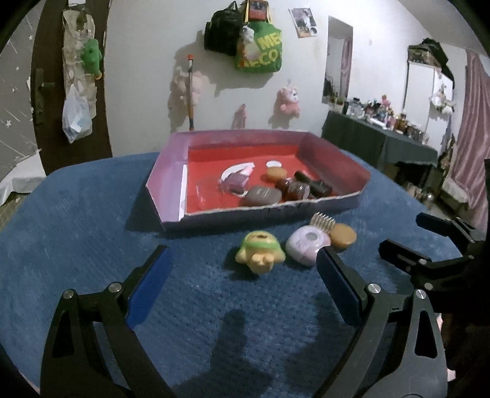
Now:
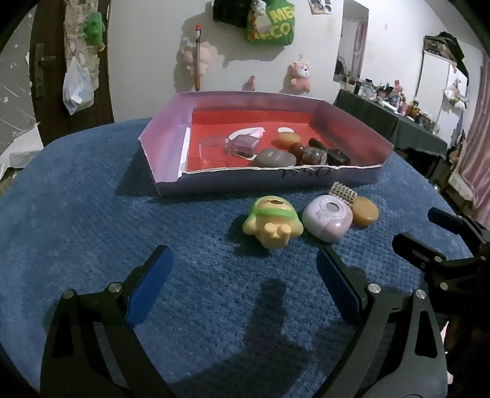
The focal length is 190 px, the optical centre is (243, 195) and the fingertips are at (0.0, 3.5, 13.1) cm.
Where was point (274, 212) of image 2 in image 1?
[259, 245]
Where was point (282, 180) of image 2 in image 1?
[268, 216]
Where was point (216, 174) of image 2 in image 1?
[212, 215]
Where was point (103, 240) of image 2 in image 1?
[118, 271]
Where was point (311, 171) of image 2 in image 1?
[293, 207]
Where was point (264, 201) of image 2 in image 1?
[252, 236]
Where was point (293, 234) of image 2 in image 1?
[277, 262]
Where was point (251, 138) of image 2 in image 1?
[242, 176]
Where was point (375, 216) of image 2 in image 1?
[352, 240]
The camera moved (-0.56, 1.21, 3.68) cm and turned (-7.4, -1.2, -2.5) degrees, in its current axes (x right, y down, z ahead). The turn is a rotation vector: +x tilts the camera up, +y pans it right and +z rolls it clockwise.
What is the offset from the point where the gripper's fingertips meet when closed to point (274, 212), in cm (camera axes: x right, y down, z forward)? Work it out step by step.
In image 1: (259, 245)
Lens distortion: small
With the camera's turn undone = (259, 245) rotated by (7.4, 1.2, 2.5) degrees = (261, 220)
Parallax in x = 261 - 274 = -13 px
Pixels from centre = 261 - 243 = 18 px
Depth = (focal length * move right - pixels from centre * move ahead) / parallax = (190 * (-0.56) - 18 * 3.68) / (-13) = (-106.4 - 66.24) / (-13) = -172.64 / (-13) = 13.3 cm
Right of the camera = (x - centre x) * depth / focal length = (274 - 243) * 13.3 / 190 = 2.2 cm
Down from the camera = (y - centre y) * depth / focal length = (212 - 195) * 13.3 / 190 = 1.2 cm
From the fingertips = (right, down, depth) - fingertips = (2.2, 1.2, 13.3) - (0.0, 3.5, 13.1) = (2.2, -2.3, 0.2) cm
Between the fingers? no
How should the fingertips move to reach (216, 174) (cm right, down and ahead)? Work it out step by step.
In image 1: (212, 215)
Lens distortion: too large to triangulate
Depth by eye ≈ 16.8 cm
Right of the camera = (x - centre x) * depth / focal length = (216 - 243) * 16.8 / 190 = -2.4 cm
Down from the camera = (y - centre y) * depth / focal length = (174 - 195) * 16.8 / 190 = -1.9 cm
From the fingertips = (right, down, depth) - fingertips = (-2.4, -1.9, 16.8) - (0.0, 3.5, 13.1) = (-2.4, -5.4, 3.7) cm
Between the fingers? no
